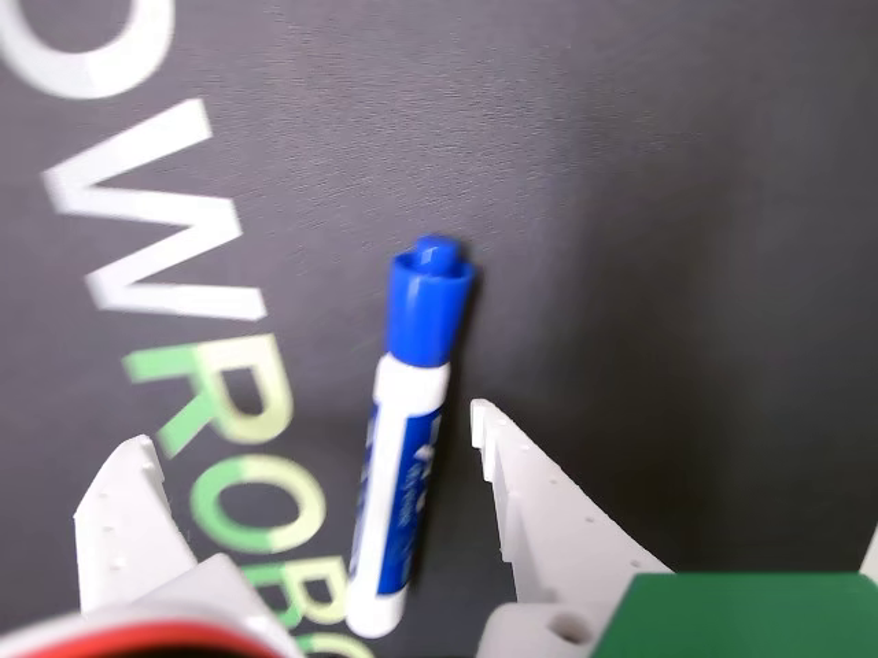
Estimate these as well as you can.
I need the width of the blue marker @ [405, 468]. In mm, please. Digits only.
17
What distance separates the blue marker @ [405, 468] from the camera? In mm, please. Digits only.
118
